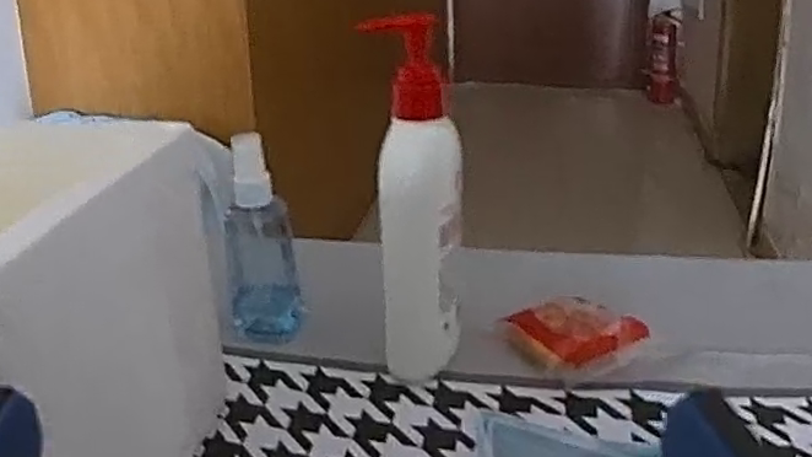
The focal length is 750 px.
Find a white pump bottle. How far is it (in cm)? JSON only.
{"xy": [420, 227], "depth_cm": 38.2}
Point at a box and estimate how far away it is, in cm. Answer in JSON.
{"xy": [6, 326], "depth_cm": 22.1}
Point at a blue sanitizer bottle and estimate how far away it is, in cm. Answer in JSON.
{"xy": [260, 252], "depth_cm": 45.1}
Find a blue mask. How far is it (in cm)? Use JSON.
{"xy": [577, 455], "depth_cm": 30.2}
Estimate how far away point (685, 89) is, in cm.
327.6
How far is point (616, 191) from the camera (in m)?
2.529
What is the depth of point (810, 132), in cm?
160.3
